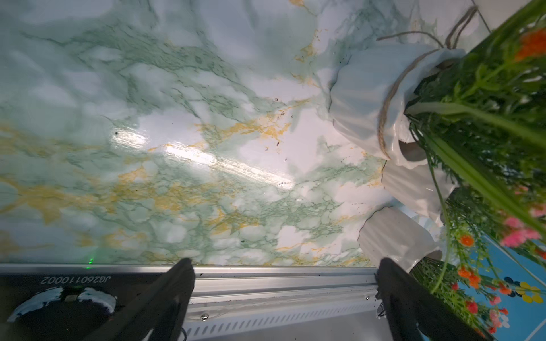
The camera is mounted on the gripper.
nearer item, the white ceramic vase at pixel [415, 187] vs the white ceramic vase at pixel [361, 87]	The white ceramic vase at pixel [361, 87]
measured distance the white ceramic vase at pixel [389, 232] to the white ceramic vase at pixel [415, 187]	3.2 in
